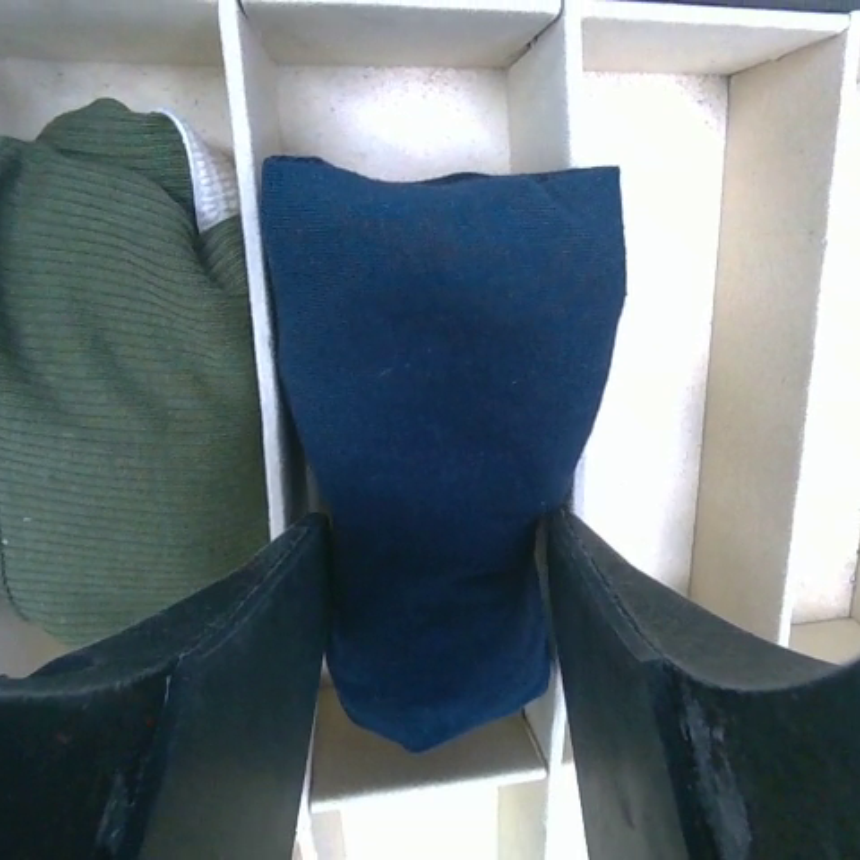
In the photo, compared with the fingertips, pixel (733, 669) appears lower.
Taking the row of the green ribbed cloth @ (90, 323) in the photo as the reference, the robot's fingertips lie below it.
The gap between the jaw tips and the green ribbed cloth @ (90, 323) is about 0.08 metres.
